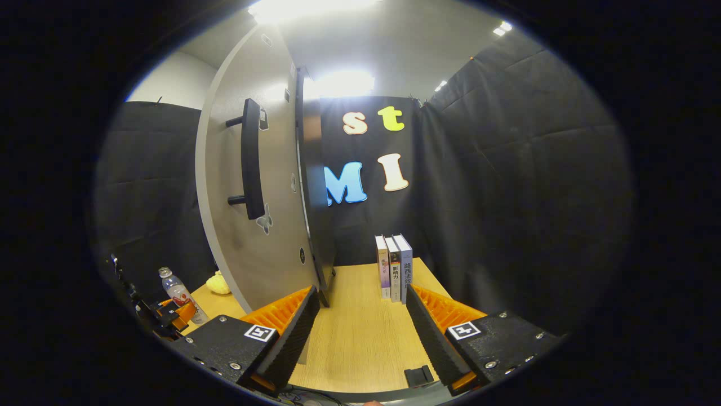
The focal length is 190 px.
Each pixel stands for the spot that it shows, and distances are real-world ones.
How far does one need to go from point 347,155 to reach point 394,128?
0.455 meters

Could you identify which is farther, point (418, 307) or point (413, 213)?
point (413, 213)

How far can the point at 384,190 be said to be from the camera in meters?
1.206

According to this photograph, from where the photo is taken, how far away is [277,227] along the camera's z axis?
0.296 metres

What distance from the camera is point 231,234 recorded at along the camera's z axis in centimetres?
15.6

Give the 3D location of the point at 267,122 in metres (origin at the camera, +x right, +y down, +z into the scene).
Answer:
(-0.167, -0.172, 0.257)

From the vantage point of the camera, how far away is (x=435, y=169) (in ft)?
3.792

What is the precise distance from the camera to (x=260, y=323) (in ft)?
0.245

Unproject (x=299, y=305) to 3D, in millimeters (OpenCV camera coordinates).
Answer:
(-45, 81, 107)

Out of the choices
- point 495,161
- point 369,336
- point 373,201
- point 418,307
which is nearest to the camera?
point 418,307

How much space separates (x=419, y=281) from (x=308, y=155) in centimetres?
69.2

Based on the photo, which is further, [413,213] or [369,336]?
[413,213]

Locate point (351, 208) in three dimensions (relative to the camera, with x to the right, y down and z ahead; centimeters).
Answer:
(-6.8, 0.8, 118.5)

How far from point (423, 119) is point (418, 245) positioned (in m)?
1.112

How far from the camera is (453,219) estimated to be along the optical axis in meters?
1.007

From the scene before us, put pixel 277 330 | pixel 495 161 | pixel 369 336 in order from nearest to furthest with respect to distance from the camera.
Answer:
1. pixel 277 330
2. pixel 369 336
3. pixel 495 161

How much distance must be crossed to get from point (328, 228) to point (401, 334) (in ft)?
1.763

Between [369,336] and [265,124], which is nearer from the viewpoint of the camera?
[265,124]

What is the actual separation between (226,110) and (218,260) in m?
0.184

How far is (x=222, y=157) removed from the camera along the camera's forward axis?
0.139 metres

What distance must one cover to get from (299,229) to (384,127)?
116.0 cm

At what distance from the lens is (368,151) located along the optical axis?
1219mm

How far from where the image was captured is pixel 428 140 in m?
1.203
